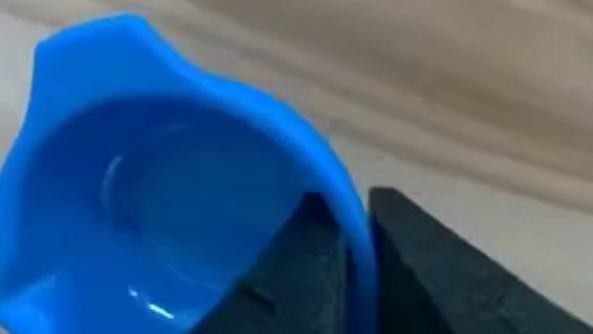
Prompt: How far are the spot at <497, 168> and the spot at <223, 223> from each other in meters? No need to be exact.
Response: 0.04 m

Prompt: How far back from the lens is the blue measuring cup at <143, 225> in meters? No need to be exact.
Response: 0.12 m

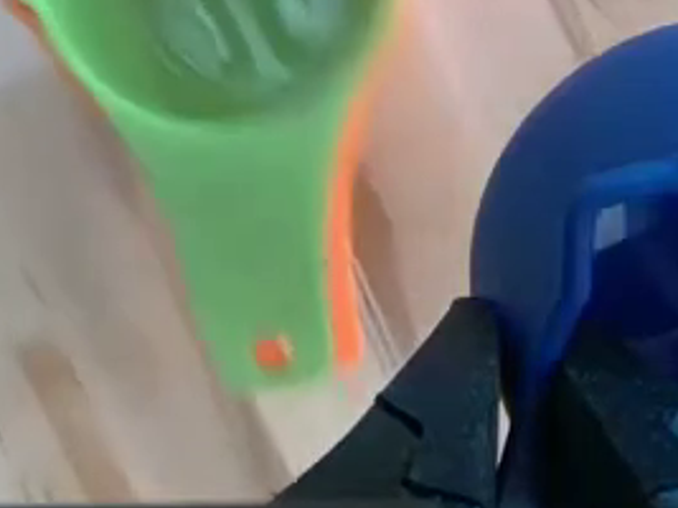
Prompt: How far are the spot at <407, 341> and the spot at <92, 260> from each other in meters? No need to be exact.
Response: 0.09 m

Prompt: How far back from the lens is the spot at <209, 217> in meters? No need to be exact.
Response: 0.19 m

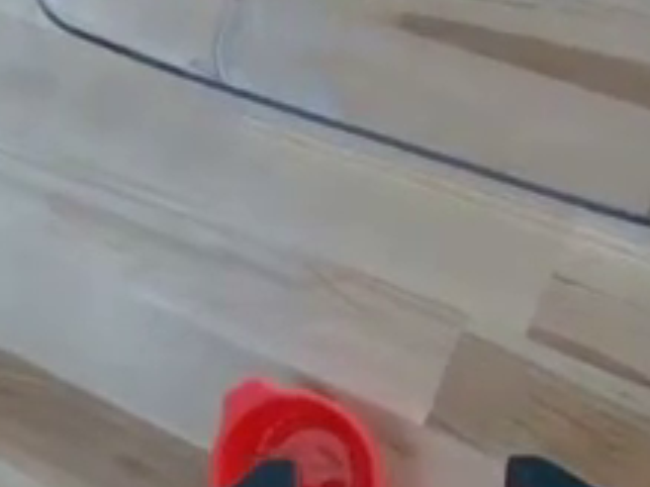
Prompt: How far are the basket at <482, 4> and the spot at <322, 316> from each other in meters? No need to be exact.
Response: 0.13 m

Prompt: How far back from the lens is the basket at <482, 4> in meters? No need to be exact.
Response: 0.37 m

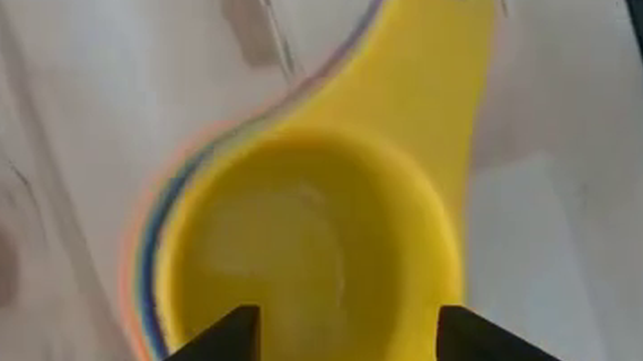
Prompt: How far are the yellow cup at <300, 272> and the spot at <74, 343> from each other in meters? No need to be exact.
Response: 0.09 m

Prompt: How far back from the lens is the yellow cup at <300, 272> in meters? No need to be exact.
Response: 0.15 m

